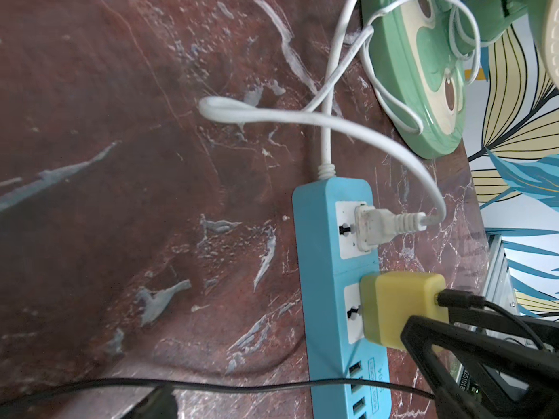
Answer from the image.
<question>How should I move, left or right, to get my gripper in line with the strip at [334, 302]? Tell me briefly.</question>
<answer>To reach the strip at [334, 302], the hand has to go right.</answer>
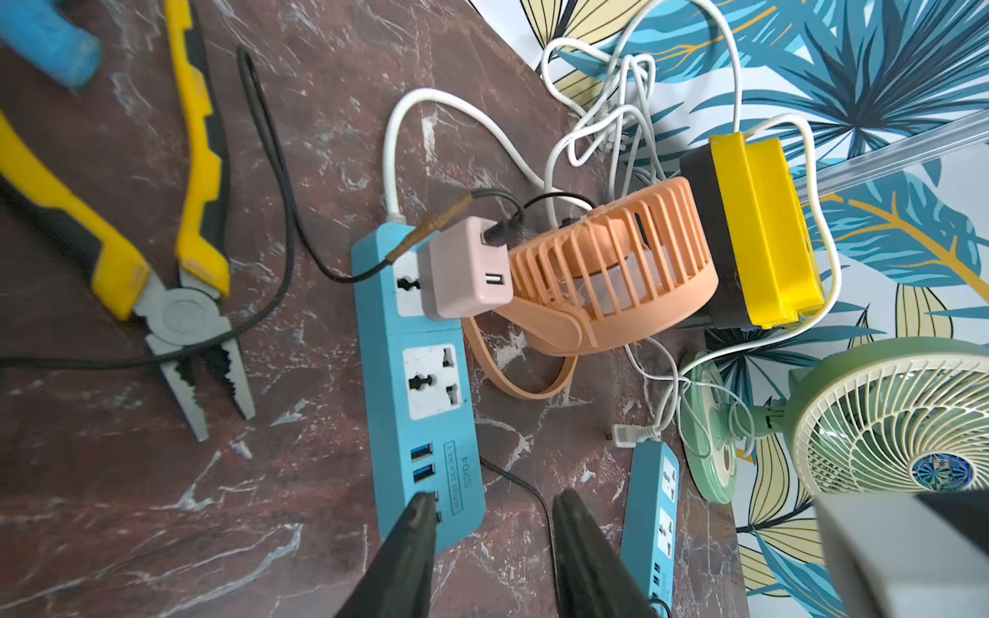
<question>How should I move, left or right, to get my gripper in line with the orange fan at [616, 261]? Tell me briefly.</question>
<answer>To reach the orange fan at [616, 261], the hand has to go right.</answer>
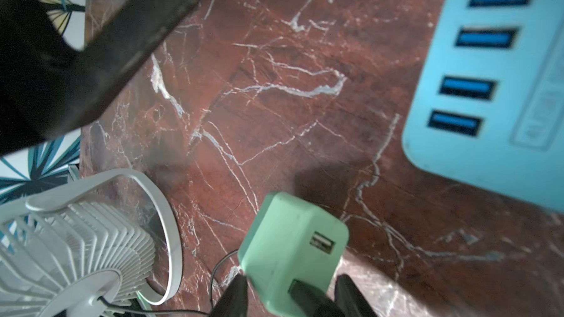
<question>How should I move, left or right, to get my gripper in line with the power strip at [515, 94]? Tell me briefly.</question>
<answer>To reach the power strip at [515, 94], the hand has to go right.</answer>
